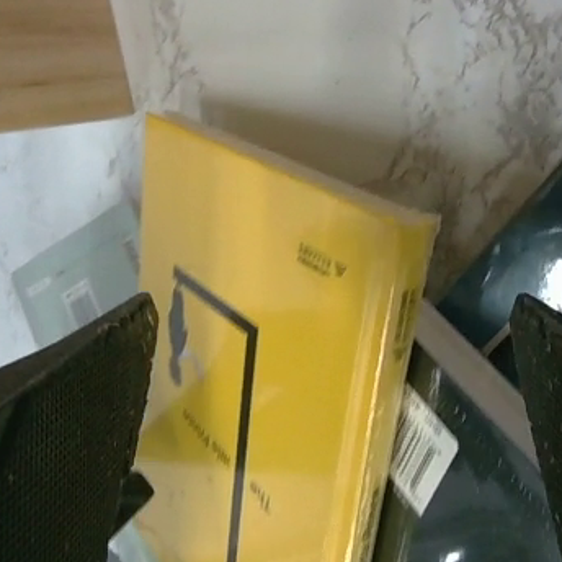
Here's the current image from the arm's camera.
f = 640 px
[request] is the yellow book within 26 millimeters of the gripper fingertips, measured straight-line? Format: JSON
[reply] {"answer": false}
[request] Is the barcode sticker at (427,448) situated farther than 100 millimeters from the tips of the gripper's fingers, straight-line? Format: JSON
[reply] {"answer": false}
